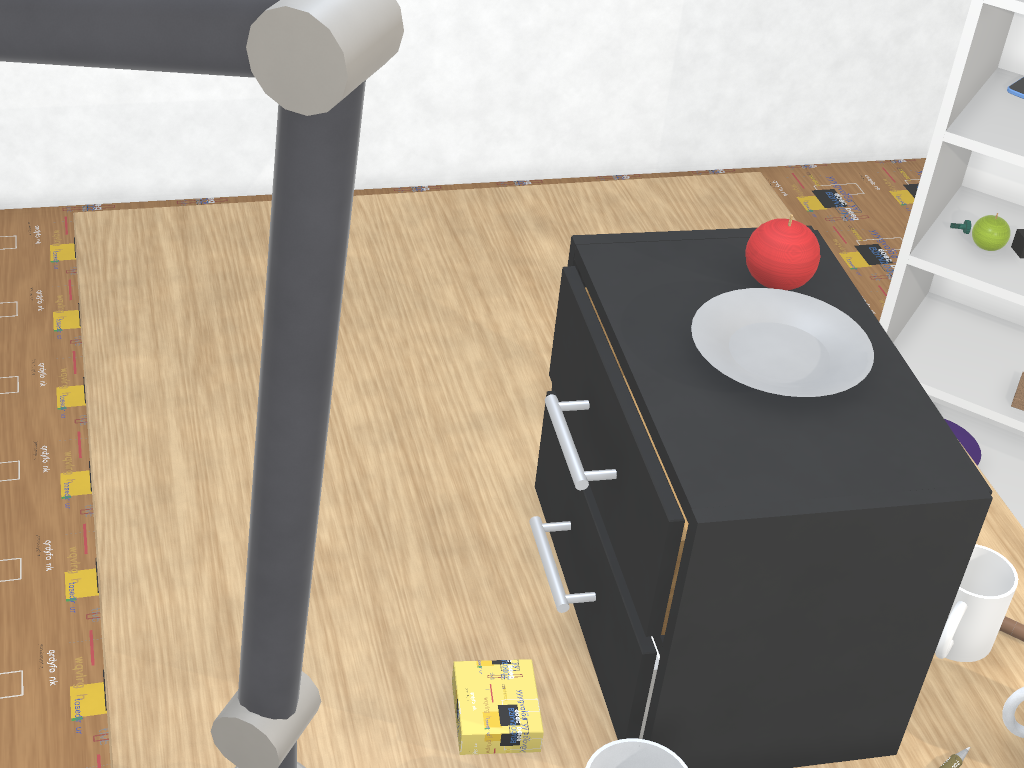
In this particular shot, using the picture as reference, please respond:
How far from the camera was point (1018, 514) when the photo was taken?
2.83 meters

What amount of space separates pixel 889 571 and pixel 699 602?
148 millimetres

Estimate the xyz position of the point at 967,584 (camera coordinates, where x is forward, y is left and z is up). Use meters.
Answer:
(1.417, -0.423, -0.186)

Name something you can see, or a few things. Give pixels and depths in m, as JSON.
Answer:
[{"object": "plate", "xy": [782, 342], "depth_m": 1.241}, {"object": "box", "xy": [496, 707], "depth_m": 1.264}]

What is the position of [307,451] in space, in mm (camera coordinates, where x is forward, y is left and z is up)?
(925, 124, -41)

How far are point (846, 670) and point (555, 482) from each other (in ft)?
1.10

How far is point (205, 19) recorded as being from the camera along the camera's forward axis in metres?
0.77

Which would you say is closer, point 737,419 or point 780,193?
point 737,419

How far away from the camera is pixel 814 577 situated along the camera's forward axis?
1.13 metres

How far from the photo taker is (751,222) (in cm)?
196.5

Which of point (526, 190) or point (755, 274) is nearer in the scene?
point (755, 274)

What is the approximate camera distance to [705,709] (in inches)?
47.24

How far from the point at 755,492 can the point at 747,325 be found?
0.667 feet

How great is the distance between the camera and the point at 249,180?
349.5cm

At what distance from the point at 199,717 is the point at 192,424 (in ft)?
1.25

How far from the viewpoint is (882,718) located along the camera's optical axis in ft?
4.13

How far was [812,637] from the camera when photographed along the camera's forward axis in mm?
1172

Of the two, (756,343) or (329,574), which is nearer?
(756,343)
